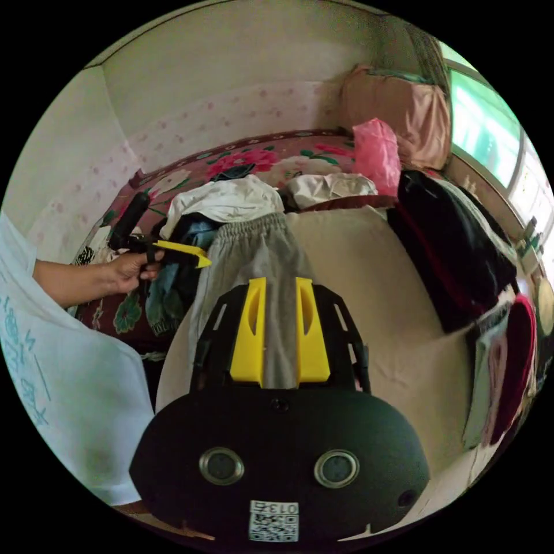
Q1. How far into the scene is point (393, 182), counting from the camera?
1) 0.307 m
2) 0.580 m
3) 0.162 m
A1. 2

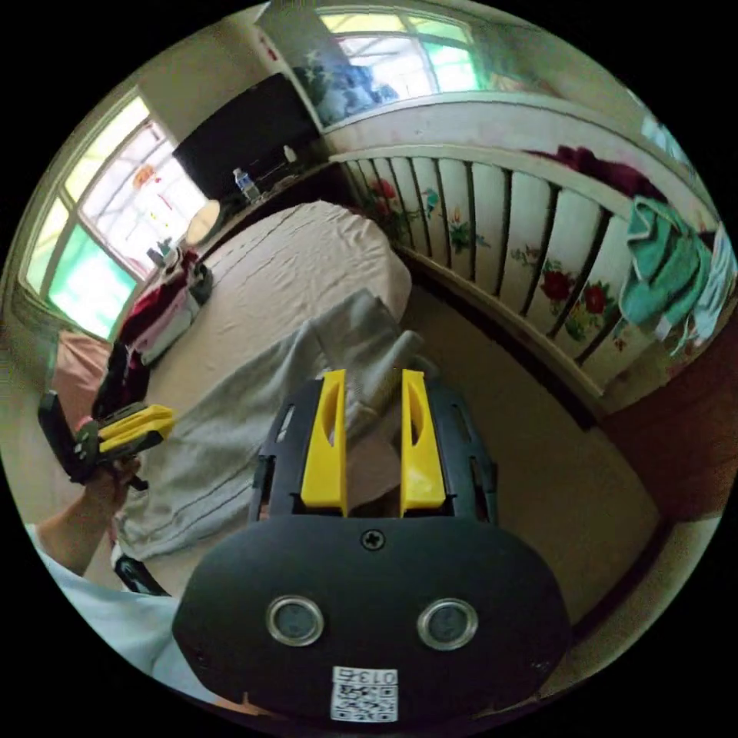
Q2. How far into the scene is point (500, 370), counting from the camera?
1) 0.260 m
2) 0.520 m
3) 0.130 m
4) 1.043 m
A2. 4

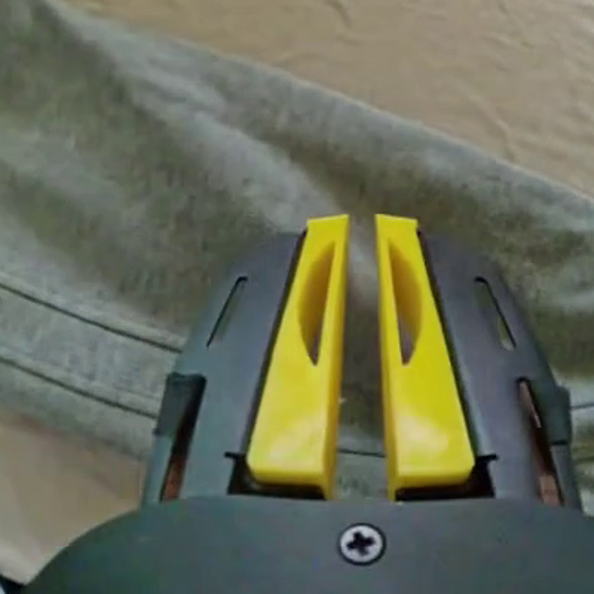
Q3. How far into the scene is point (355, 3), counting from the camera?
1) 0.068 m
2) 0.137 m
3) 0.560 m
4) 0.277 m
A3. 4

